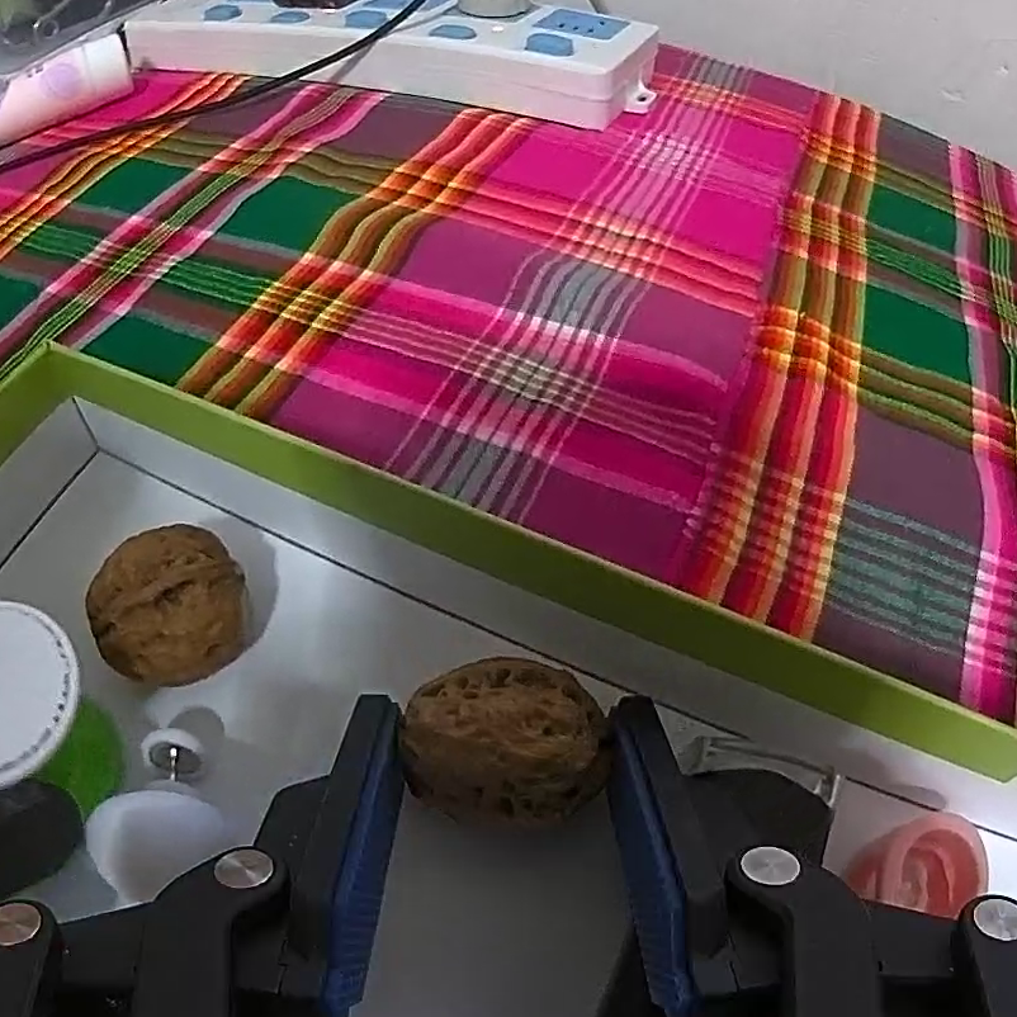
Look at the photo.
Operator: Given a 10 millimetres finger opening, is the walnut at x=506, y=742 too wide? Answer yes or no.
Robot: yes
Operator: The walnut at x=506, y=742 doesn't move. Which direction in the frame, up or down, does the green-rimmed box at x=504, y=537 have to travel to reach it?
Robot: down
